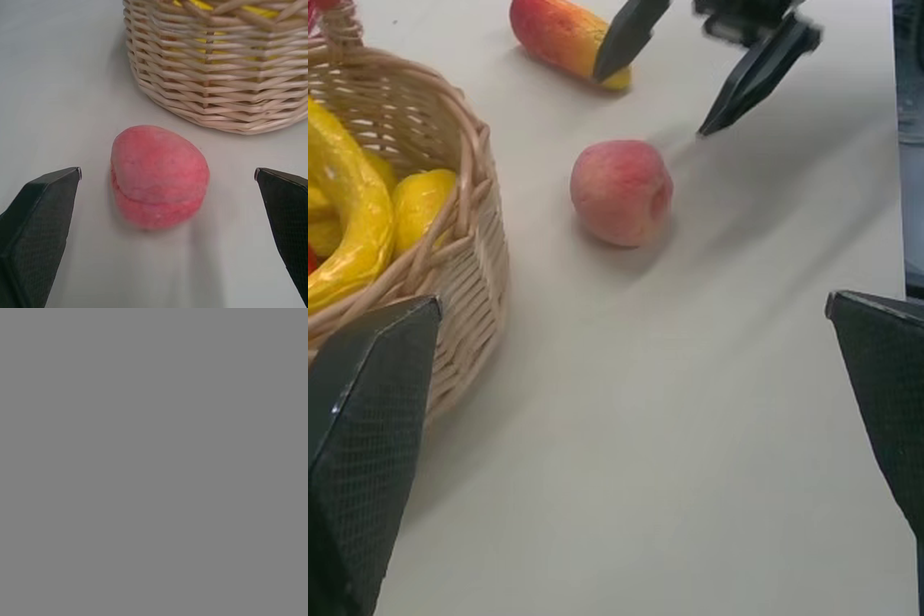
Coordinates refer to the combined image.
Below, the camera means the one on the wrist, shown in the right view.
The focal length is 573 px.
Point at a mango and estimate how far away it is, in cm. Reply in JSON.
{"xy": [567, 35], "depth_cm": 40.0}
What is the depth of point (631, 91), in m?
0.425
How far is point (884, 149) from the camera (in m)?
0.373
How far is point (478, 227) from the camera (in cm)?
22.6
